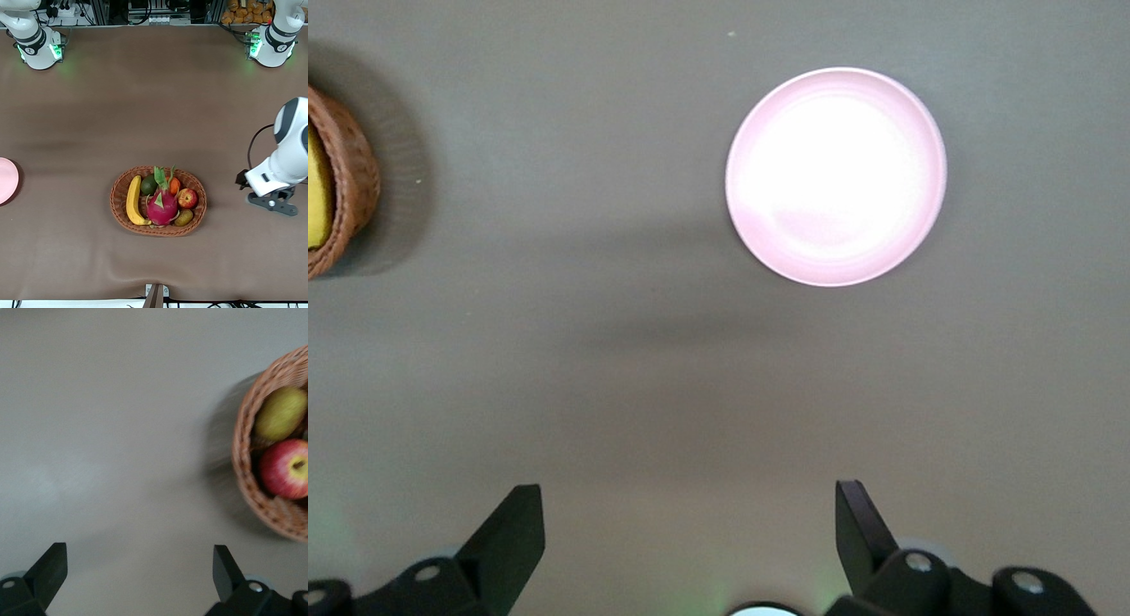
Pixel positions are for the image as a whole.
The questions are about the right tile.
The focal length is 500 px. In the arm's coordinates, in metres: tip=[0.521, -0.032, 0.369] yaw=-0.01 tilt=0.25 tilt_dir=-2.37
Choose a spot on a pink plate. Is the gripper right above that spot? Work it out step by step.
Pink plate: pixel (837, 176)
Going straight down, the gripper lands at: (770, 270)
Offset right in the image ≈ 0.061 m
Offset up in the image ≈ 0.091 m
Image right, in the arm's axes = (cos(yaw), sin(yaw)) = (cos(-0.01), sin(-0.01)) = (1.000, -0.010)
Image up, in the arm's axes = (-sin(yaw), cos(yaw)) = (0.010, 1.000)
Move = offset right × image right + offset up × image up = 0.061 × (1.000, -0.010) + 0.091 × (0.010, 1.000) = (0.062, 0.090) m
Target = tip + move = (0.521, -0.032) + (0.062, 0.090) = (0.583, 0.058) m
Distance to move = √(0.062² + 0.090²) = 0.109 m
Lined up (within 0.02 m)? 0.109 ≥ 0.02, so no
